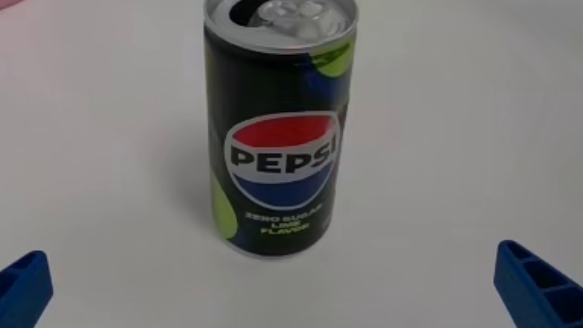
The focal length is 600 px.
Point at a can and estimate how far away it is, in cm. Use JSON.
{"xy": [277, 67], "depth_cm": 18.7}
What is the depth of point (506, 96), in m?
0.337
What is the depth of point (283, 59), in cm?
18.6
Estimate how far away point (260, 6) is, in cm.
20.6
